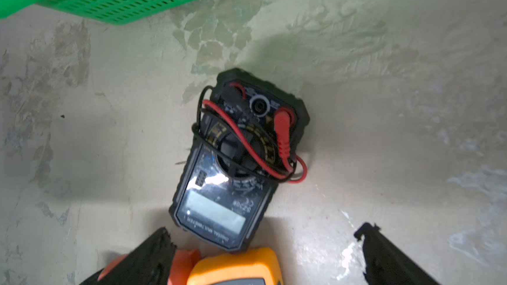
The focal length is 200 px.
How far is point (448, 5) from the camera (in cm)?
13.4
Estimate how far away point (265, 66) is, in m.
0.175
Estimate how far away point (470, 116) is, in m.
0.129
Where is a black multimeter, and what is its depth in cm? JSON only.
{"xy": [231, 166], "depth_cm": 13.2}
